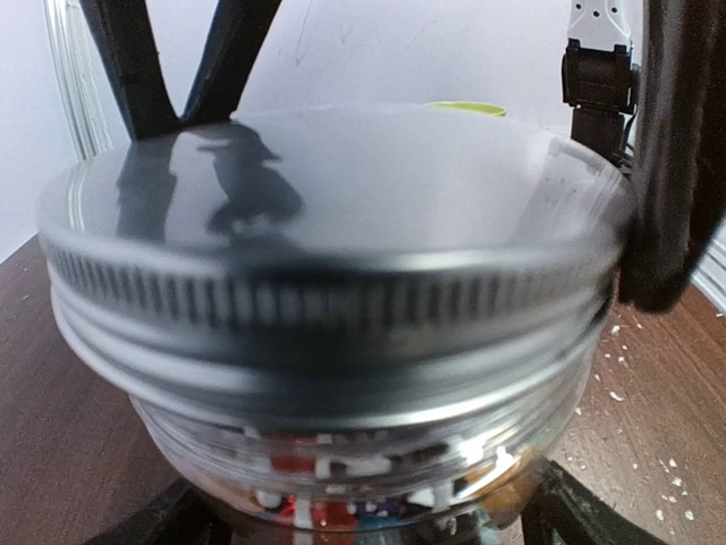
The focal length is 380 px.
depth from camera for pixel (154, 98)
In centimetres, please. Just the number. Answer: 6.4
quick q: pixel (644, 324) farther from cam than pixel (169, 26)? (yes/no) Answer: no
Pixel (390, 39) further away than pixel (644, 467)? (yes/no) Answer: yes
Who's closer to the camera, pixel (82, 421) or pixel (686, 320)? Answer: pixel (82, 421)
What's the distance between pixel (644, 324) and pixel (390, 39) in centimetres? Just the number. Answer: 51.5
